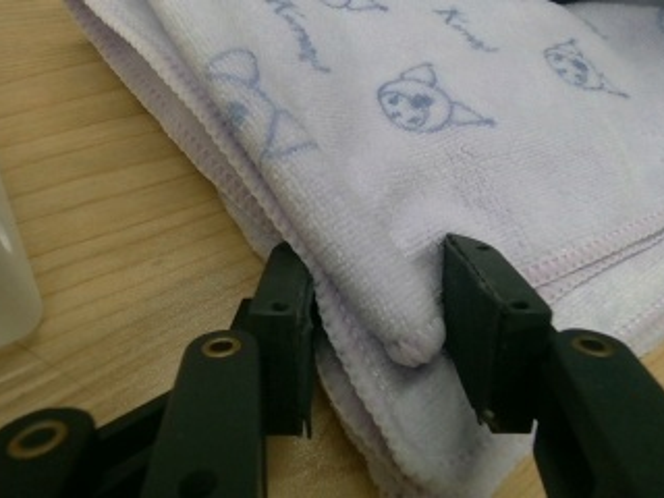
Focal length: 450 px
Prompt: Can you measure the point at [604, 25] to the towel at [476, 125]? Report lengths in cm. Just the number.
Response: 9.9

Prompt: Compare the point at [156, 121] with the towel at [476, 125]: which one is closer to the camera?
Response: towel at [476, 125]

Prompt: how far away is the point at [5, 208] from the camera in this shot
Report lengths in cm. Just the number.
Response: 10.0

Prompt: Check which of the point at [200, 260] and the point at [270, 374] is farther from the camera.
Response: point at [200, 260]

Prompt: How far from the camera would you say the point at [440, 179] is? Report lengths in cm. Just the number.
Response: 9.6

Prompt: Tell me the distance from the viewpoint to the point at [604, 25]. Report lengths in cm. Just the number.
Response: 15.9

